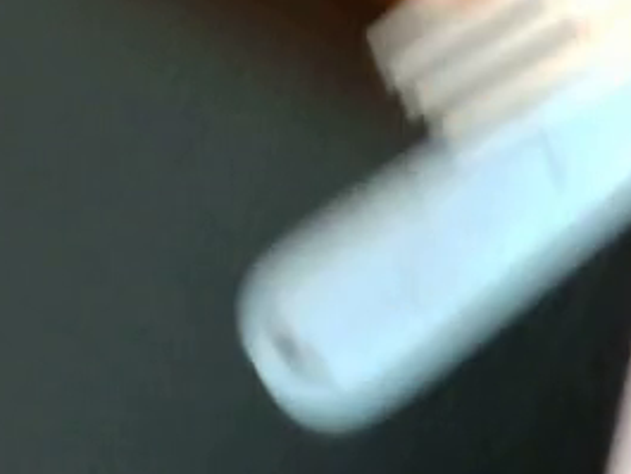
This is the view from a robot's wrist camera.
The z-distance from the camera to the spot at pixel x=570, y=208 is 22.1 cm.
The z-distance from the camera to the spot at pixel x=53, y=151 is 24.6 cm.
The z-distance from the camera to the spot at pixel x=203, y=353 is 23.2 cm.
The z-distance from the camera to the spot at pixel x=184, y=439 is 23.1 cm.
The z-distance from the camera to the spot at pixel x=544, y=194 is 22.2 cm.
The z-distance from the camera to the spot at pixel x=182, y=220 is 23.6 cm.
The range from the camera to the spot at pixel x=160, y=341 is 23.5 cm.
